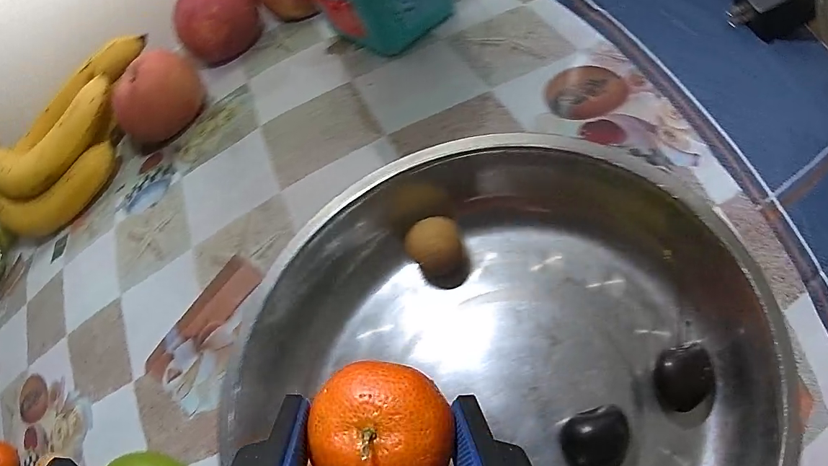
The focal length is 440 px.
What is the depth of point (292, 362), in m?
0.19
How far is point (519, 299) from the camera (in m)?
0.18
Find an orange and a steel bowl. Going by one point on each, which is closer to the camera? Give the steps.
Orange: pixel (379, 431), depth ≈ 9.6 cm
Steel bowl: pixel (595, 262), depth ≈ 17.5 cm
Depths: 9.6 < 17.5
Closer: orange
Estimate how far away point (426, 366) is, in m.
0.19
